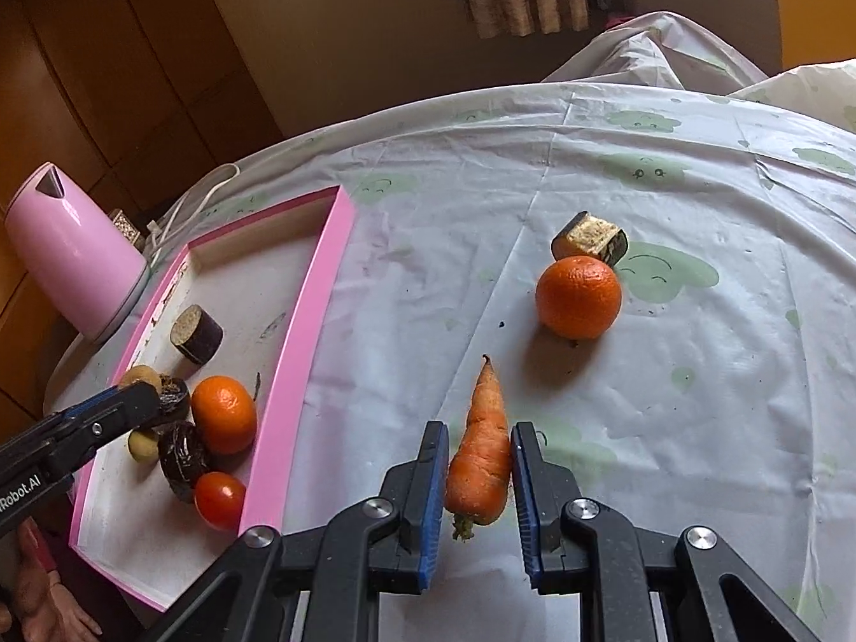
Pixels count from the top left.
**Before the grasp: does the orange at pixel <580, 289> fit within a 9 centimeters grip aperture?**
Yes

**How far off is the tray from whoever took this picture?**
27.9 centimeters

